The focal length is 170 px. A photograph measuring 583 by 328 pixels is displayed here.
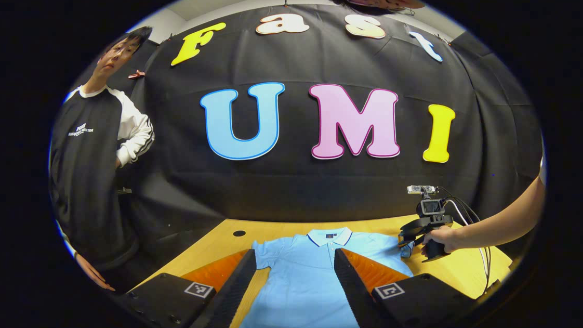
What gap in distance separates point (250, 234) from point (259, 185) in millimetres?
226

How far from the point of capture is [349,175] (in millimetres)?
612

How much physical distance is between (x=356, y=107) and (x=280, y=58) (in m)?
0.366

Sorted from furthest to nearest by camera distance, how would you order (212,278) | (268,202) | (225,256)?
(268,202) → (225,256) → (212,278)

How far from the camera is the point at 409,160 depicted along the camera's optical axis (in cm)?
58.4

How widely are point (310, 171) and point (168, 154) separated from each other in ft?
2.054

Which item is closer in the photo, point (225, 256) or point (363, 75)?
point (225, 256)

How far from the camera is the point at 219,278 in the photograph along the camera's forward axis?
7.9 cm

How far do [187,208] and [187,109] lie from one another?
499 mm

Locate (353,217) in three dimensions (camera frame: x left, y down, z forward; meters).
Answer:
(-0.265, 0.257, 0.659)

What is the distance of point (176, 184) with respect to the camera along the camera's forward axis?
2.083 ft

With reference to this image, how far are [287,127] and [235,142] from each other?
197 millimetres

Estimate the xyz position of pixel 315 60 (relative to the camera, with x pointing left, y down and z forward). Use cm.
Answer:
(-8.3, -46.1, 53.1)

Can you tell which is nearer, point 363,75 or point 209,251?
point 209,251

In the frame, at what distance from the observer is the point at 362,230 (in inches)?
22.76

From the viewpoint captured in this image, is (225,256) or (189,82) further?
(189,82)

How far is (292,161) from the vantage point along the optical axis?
0.607 metres

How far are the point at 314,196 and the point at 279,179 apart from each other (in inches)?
6.11

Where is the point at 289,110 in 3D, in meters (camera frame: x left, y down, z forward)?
(0.010, -0.215, 0.569)

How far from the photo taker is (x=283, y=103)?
22.19 inches

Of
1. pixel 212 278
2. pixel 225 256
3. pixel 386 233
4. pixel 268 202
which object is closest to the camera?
pixel 212 278

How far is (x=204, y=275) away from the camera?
79 mm

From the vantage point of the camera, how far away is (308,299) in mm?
248
